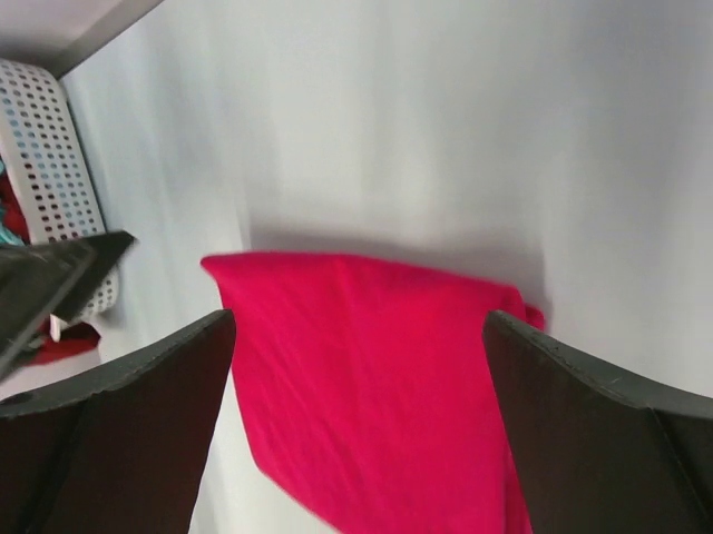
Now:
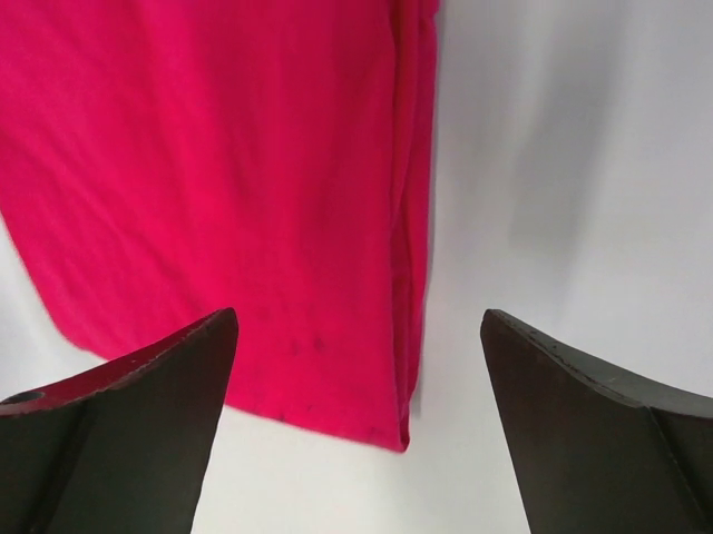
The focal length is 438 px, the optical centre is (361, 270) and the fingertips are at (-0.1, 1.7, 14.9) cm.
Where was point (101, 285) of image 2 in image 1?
[292, 445]
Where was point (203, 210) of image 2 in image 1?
[370, 418]
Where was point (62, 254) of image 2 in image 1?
[269, 419]
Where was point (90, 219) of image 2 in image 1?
[292, 404]
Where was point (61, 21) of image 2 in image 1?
[294, 296]
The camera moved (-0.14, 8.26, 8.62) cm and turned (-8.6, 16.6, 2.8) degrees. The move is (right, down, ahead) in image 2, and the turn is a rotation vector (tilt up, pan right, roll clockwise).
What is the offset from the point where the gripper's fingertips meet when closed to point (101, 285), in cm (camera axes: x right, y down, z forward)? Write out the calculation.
Match in image 1: (292, 445)
Lens distortion: small
Corrected for the turn = (292, 445) rotated by (8.6, -16.6, -2.8) degrees = (167, 390)
Disparity in y = 390 − 285 = 105 px
Pixels from centre = 390 − 270 = 120 px
Depth = (focal length × move down − pixels from centre × move ahead) / disparity = (438 × 8.26 − 120 × 8.62) / 105 = (3617.88 − 1034.4) / 105 = 2583.48 / 105 = 24.6 cm
Right of the camera = (x − centre x) × depth / focal length = (101 − 361) × 24.6 / 438 = -14.6 cm
Down from the camera = (y − centre y) × depth / focal length = (285 − 270) × 24.6 / 438 = 0.8 cm
Offset = (right, down, depth) − fingertips = (-14.6, 0.8, 24.6) − (-0.1, 1.7, 14.9) = (-14.5, -0.9, 9.7) cm
If I closed now, would that point be between the fingertips? no
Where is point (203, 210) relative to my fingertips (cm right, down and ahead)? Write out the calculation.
Match in image 1: (370, 418)
Lens distortion: small
Corrected for the turn = (370, 418) rotated by (8.6, -16.6, -2.8) degrees = (248, 354)
Disparity in y = 354 − 210 = 144 px
Pixels from centre = 354 − 270 = 84 px
Depth = (focal length × move down − pixels from centre × move ahead) / disparity = (438 × 8.26 − 84 × 8.62) / 144 = (3617.88 − 724.08) / 144 = 2893.8 / 144 = 20.1 cm
Right of the camera = (x − centre x) × depth / focal length = (203 − 361) × 20.1 / 438 = -7.3 cm
Down from the camera = (y − centre y) × depth / focal length = (210 − 270) × 20.1 / 438 = -2.8 cm
Offset = (right, down, depth) − fingertips = (-7.3, -2.8, 20.1) − (-0.1, 1.7, 14.9) = (-7.2, -4.5, 5.2) cm
If I closed now, would that point be between the fingertips? no
